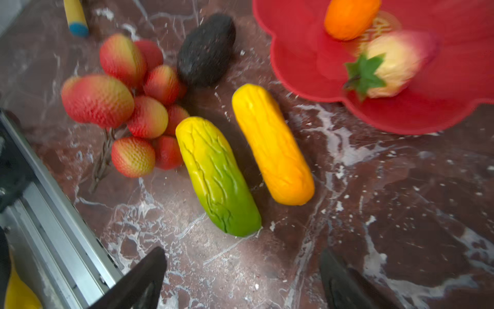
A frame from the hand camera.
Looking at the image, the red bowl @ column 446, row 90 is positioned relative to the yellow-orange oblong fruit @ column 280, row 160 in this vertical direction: up.
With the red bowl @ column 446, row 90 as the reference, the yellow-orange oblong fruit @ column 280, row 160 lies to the left in the picture.
